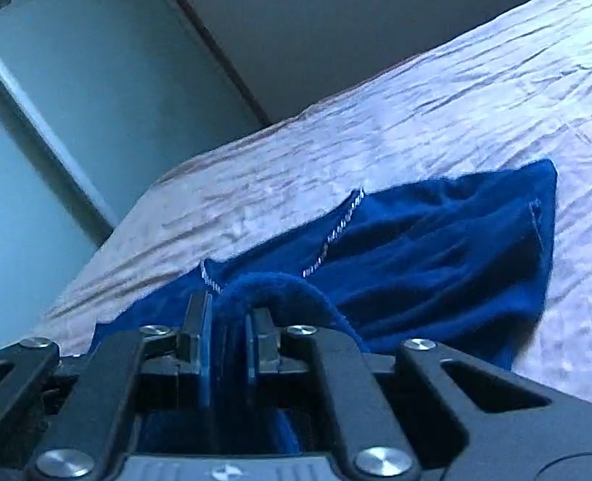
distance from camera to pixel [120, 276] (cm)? Its depth is about 70.9 centimetres.
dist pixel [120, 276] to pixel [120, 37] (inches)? Roughly 38.3 inches.
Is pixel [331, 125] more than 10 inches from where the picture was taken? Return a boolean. true
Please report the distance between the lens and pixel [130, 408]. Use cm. I'd say 7.2 centimetres.
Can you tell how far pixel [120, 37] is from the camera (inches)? I'd say 55.3 inches.
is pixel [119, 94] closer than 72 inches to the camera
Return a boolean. true
